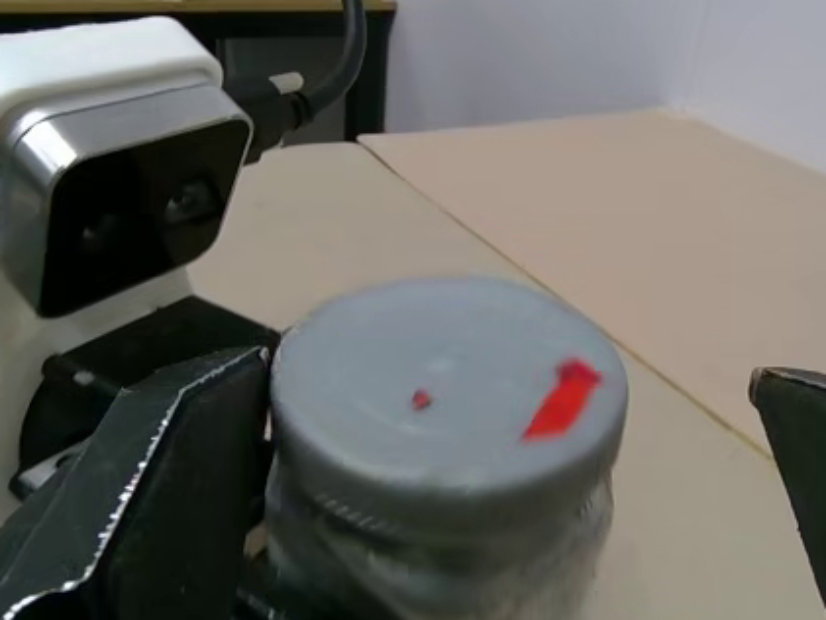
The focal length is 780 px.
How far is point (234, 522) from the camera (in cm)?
8.3
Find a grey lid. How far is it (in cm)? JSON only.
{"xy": [440, 469], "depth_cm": 8.6}
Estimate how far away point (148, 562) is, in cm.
6.3
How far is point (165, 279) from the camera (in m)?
0.166
